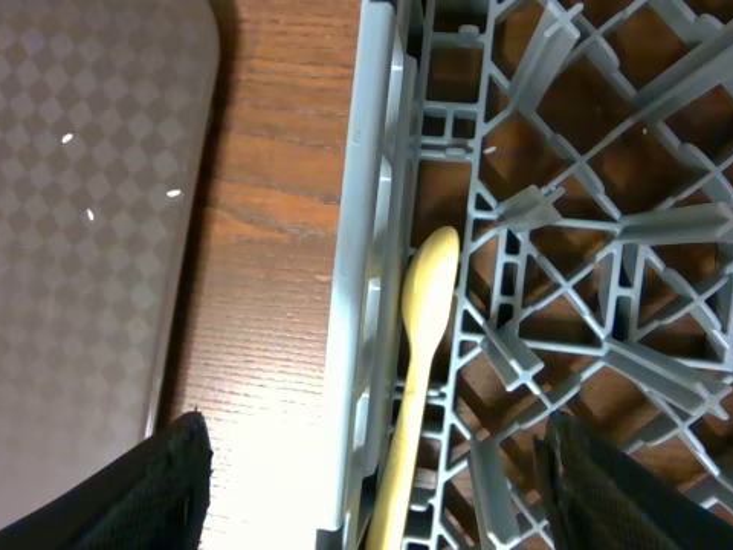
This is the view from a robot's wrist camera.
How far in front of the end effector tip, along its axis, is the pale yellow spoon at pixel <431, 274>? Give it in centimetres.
~11.7 cm
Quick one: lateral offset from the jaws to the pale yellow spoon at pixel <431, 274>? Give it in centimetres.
2.6 cm to the right
